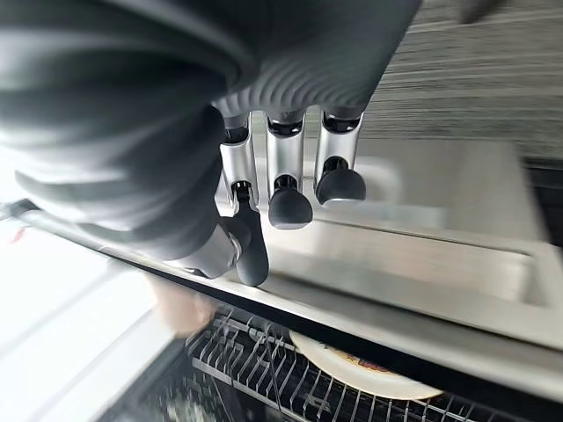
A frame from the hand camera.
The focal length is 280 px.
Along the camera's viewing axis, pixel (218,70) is 0.053 metres out.
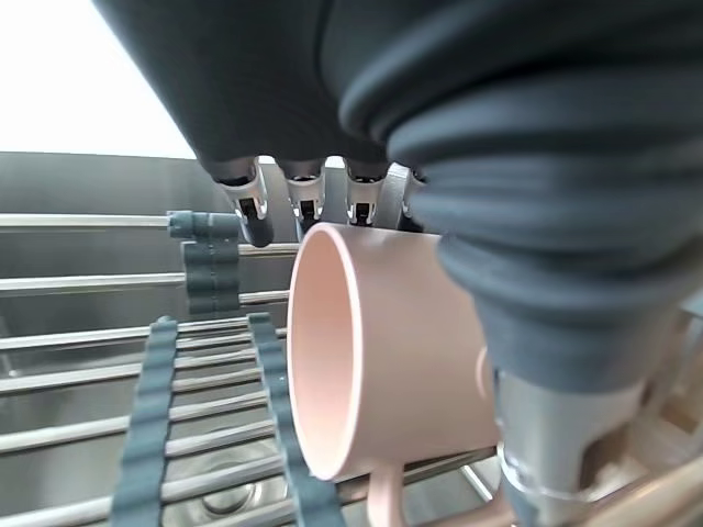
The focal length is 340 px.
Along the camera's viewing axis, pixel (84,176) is 0.283 metres out.
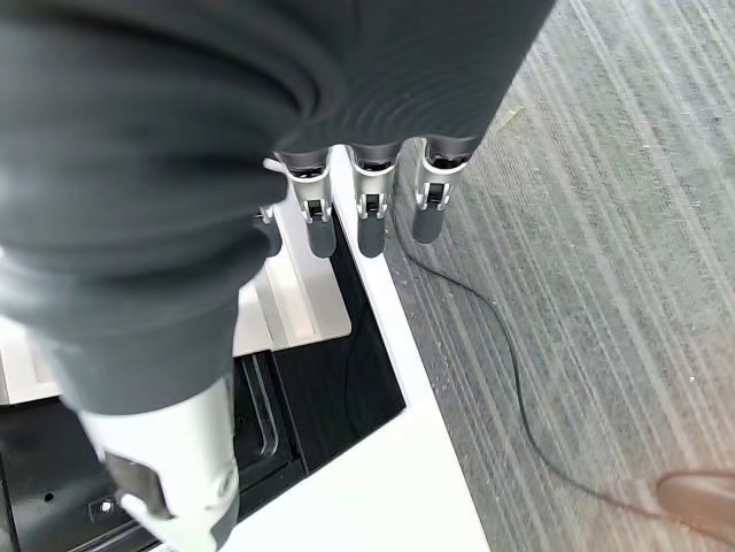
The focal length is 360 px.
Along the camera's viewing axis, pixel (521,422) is 0.584 metres out.
